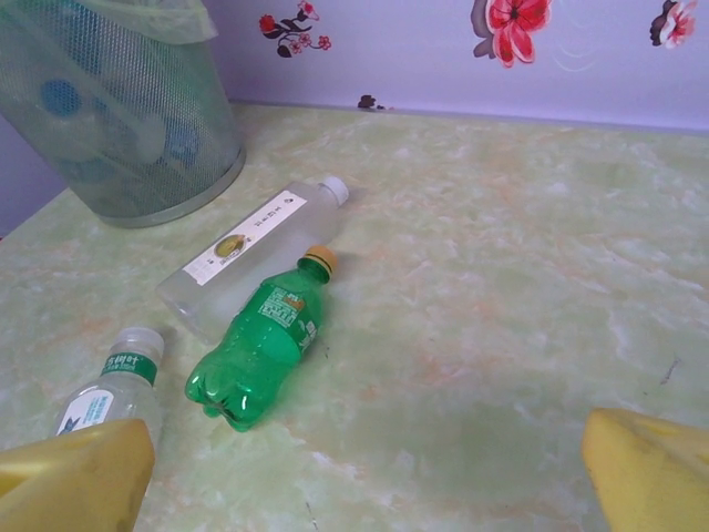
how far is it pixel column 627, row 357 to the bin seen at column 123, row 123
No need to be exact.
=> 49cm
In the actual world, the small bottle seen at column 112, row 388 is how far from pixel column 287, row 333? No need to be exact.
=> 13cm
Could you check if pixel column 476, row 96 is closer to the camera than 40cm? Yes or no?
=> no
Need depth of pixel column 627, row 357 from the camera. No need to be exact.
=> 31cm
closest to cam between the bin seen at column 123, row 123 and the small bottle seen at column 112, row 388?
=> the small bottle
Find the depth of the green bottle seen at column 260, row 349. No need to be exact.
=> 31cm
